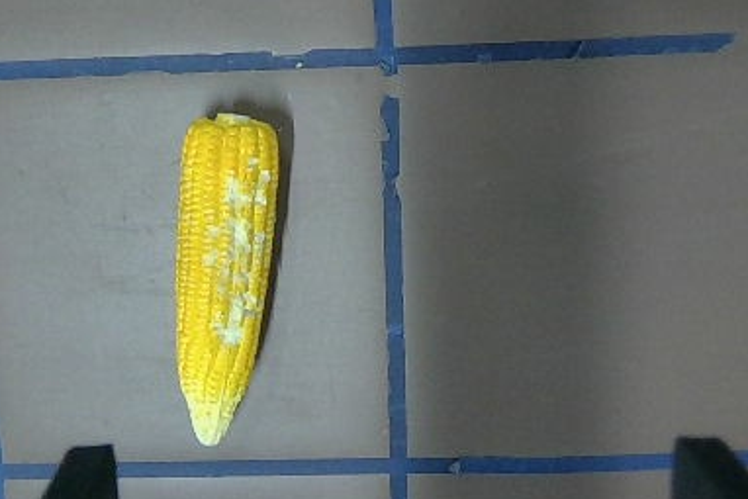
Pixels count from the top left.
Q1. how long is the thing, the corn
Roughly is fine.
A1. 7 inches.

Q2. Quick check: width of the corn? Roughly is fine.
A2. 2 inches.

